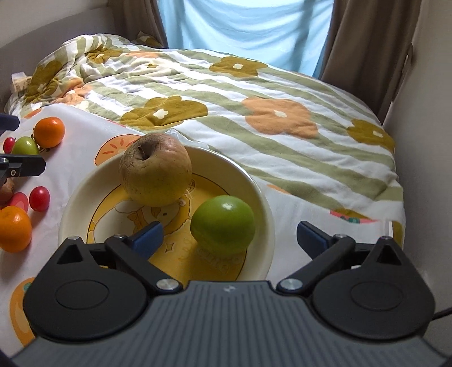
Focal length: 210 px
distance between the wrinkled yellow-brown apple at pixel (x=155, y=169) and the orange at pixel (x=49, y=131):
24.5 cm
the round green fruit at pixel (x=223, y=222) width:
5.2 cm
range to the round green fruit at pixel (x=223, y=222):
15.9 cm
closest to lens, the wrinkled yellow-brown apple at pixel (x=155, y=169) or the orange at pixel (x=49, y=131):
the wrinkled yellow-brown apple
